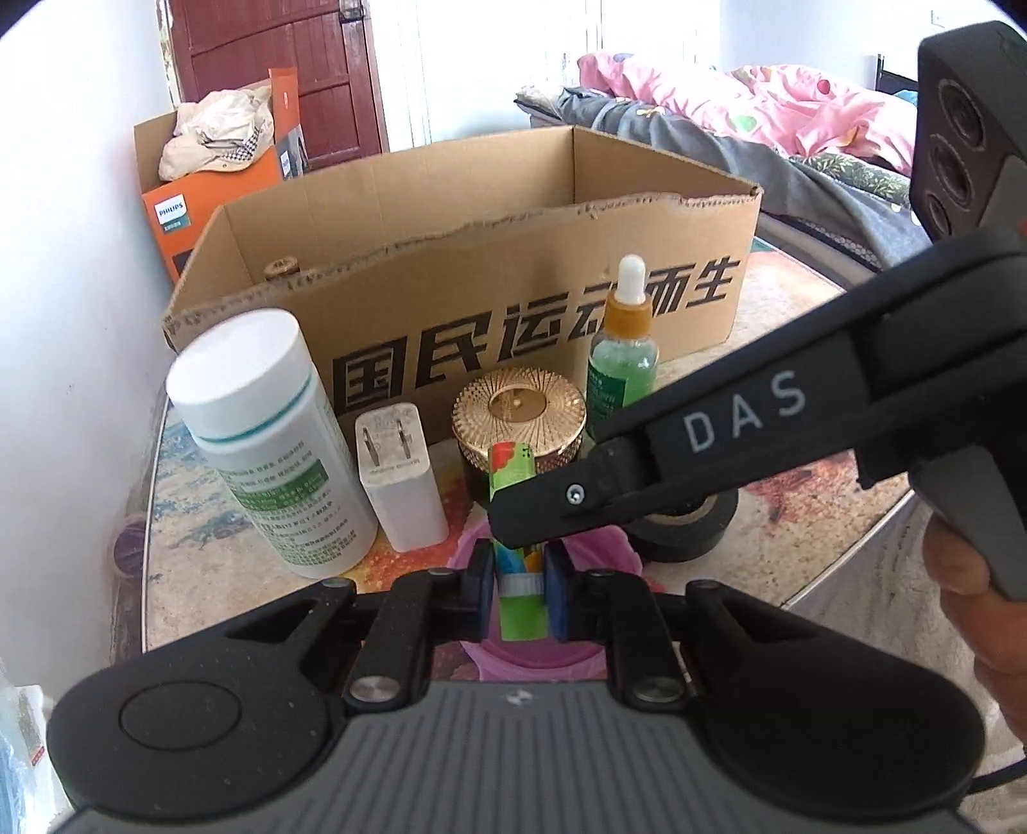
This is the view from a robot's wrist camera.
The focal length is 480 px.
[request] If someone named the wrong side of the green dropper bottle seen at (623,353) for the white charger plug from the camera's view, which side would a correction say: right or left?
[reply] left
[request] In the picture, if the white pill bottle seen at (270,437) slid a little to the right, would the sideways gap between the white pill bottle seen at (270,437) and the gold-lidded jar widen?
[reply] no
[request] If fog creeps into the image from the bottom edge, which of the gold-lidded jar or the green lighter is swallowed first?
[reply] the green lighter
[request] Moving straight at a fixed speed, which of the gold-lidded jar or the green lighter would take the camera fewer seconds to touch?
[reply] the green lighter
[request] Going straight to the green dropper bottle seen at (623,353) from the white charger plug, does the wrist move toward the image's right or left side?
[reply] right
